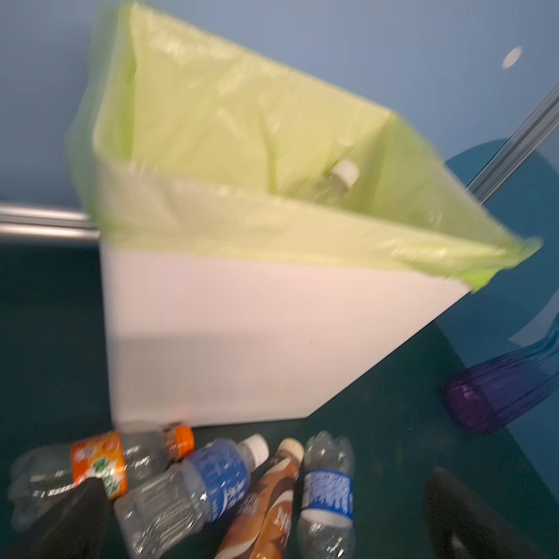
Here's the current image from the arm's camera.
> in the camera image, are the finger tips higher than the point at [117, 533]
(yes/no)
Yes
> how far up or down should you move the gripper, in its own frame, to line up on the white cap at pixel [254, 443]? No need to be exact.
Down by 21 centimeters
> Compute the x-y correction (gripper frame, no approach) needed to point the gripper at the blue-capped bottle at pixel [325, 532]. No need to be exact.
Right by 7 centimeters, down by 25 centimeters
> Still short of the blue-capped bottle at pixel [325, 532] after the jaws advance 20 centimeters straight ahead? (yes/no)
No
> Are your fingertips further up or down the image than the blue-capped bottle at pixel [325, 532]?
Up
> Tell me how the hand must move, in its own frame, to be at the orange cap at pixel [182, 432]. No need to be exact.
Left by 8 centimeters, down by 18 centimeters, forward by 17 centimeters
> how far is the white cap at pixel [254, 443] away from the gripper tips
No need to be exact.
27 centimeters
